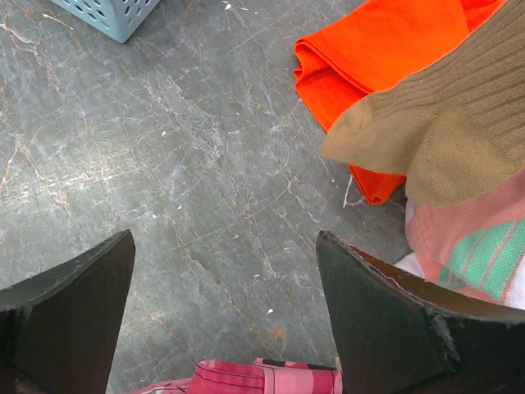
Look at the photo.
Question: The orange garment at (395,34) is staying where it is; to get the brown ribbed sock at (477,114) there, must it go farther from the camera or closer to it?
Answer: Farther

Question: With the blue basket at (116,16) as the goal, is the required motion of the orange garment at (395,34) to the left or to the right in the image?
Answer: Left

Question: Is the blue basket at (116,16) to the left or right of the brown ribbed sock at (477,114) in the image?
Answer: Left

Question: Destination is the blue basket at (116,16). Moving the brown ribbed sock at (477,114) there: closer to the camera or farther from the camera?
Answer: Farther

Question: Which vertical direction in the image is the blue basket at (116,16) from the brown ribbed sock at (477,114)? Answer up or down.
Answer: Up

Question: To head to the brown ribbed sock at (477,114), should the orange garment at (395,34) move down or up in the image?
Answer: Down

